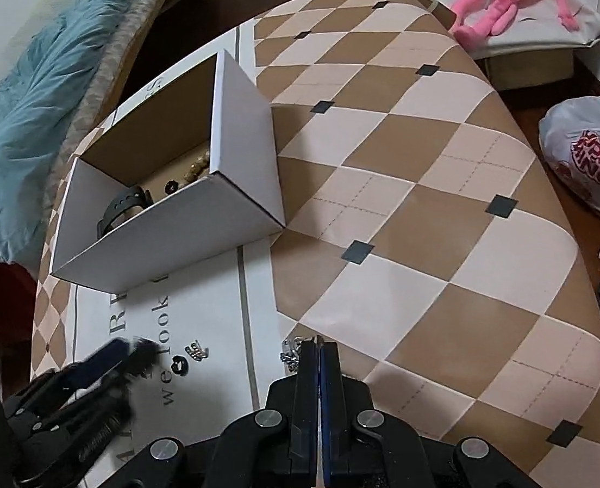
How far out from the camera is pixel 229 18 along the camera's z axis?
142.1cm

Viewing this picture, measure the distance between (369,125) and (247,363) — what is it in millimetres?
170

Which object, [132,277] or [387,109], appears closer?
[387,109]

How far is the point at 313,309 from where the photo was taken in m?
0.18

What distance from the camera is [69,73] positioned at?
1.839 feet

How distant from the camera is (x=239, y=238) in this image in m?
0.21

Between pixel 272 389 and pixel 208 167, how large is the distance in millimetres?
211

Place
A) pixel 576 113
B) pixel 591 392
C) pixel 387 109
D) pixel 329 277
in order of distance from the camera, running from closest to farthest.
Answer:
pixel 591 392 < pixel 329 277 < pixel 387 109 < pixel 576 113

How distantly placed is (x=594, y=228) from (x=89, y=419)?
74.9cm

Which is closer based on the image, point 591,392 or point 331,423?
point 331,423

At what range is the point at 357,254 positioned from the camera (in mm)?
182

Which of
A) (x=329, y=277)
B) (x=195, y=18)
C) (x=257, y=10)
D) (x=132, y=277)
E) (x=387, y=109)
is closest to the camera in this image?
(x=329, y=277)

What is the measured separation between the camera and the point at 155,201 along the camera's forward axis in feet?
0.93

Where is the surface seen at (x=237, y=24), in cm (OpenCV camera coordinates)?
(-31.3, -106.2, 134.8)

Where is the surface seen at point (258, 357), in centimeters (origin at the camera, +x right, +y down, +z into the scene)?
(-2.4, 6.5, 18.7)

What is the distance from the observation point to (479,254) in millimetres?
152

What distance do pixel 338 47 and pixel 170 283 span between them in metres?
0.24

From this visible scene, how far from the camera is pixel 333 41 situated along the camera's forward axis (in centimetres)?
26.5

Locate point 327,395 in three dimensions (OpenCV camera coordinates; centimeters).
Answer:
(0.7, 4.3, 8.8)

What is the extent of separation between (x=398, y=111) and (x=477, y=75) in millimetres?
67

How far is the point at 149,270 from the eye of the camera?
233 millimetres

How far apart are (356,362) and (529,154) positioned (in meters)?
0.15

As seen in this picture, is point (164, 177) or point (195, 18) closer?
point (164, 177)
